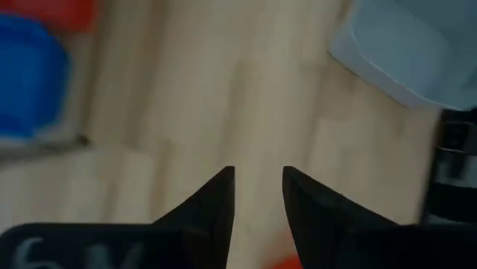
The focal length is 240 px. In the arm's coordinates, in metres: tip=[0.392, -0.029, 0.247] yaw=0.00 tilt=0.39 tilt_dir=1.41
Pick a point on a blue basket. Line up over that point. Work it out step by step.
Blue basket: pixel (20, 49)
Where the gripper would land: (237, 156)
Gap right in the image ≈ -0.265 m
Gap up in the image ≈ 0.134 m
Image right, in the arm's axes = (cos(yaw), sin(yaw)) = (cos(0.00), sin(0.00)) = (1.000, 0.000)
Image up, in the arm's axes = (-sin(yaw), cos(yaw)) = (0.000, 1.000)
Move = gap right × image right + gap up × image up = -0.265 × (1.000, 0.000) + 0.134 × (0.000, 1.000) = (-0.265, 0.134) m
Target = tip + move = (0.392, -0.029) + (-0.265, 0.134) = (0.127, 0.105) m
Length of the move = √((-0.265)² + 0.134²) = 0.297 m
Lined up already (within 0.02 m)? 0.297 ≥ 0.02, so no
